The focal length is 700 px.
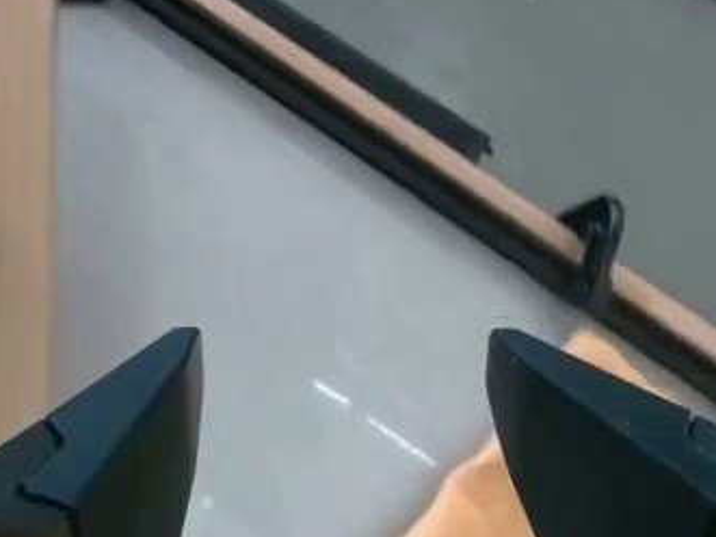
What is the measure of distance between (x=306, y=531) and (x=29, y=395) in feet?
0.69

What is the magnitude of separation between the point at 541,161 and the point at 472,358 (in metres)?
1.11

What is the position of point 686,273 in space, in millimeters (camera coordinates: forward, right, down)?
(1512, 674, 9)

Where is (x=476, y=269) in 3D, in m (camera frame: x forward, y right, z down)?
(0.478, 0.078, 0.000)

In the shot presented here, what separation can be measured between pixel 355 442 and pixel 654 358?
0.686 feet

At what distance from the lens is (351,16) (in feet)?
4.85

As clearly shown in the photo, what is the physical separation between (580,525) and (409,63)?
147.4cm

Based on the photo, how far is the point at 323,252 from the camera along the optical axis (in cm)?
46.1

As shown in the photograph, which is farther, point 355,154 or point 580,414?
point 355,154

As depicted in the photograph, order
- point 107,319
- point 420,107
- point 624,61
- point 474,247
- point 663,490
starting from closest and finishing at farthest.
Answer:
point 663,490 < point 107,319 < point 474,247 < point 420,107 < point 624,61

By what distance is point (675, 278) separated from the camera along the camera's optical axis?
1.51 m

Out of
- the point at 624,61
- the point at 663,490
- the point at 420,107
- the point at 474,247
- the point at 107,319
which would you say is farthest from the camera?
the point at 624,61

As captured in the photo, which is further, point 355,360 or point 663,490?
point 355,360

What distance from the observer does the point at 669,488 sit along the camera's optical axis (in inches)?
2.73

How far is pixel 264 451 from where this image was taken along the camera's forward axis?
0.43 meters

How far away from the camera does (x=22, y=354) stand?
0.28 metres

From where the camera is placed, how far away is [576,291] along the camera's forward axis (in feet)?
1.56

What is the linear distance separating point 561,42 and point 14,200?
58.65 inches

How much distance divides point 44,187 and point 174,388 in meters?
0.24

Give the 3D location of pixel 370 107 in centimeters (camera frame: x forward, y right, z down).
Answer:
(47.7, 0.8, -11.0)

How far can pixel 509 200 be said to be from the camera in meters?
0.49

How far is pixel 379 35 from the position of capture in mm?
1481
